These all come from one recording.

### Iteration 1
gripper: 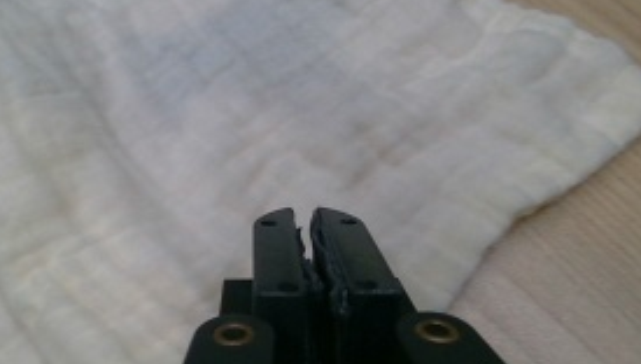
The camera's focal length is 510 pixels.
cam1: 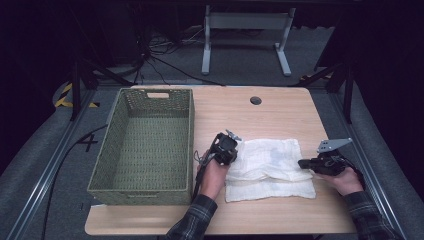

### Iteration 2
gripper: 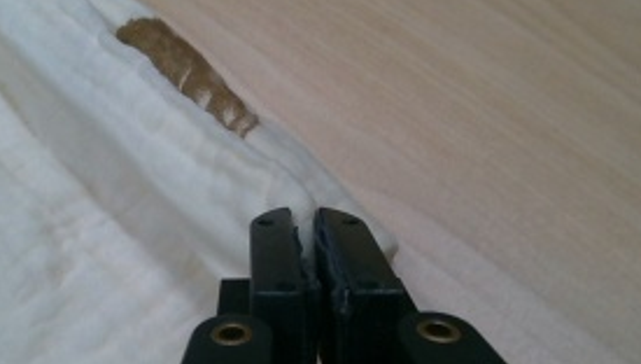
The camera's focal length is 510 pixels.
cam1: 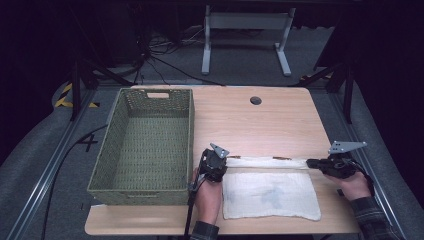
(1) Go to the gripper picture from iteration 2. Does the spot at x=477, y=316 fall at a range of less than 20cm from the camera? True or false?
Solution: true
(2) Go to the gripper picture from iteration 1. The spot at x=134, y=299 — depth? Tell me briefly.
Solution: About 12.1cm.
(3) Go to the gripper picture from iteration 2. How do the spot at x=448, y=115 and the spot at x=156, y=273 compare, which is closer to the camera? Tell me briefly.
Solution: The spot at x=156, y=273 is closer to the camera.
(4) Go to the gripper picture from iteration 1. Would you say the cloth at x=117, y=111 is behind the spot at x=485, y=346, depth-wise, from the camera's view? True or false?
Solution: true
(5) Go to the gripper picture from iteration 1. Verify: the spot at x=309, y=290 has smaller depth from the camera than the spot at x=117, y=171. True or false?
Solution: true
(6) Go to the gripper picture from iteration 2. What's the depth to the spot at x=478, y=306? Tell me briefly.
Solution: The spot at x=478, y=306 sits about 13.9cm away.
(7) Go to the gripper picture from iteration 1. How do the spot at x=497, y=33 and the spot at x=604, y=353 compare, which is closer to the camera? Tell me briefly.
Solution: Looks like the spot at x=604, y=353.
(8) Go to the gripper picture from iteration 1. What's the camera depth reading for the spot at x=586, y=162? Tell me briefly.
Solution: Close to 14.3cm.
